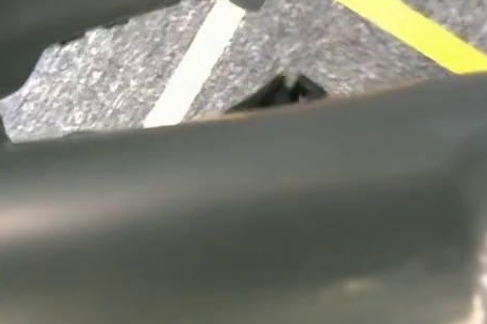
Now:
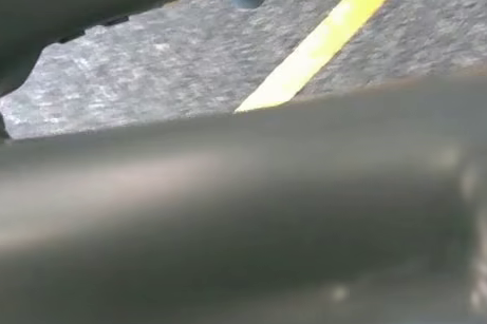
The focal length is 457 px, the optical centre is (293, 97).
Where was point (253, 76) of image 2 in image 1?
[181, 44]
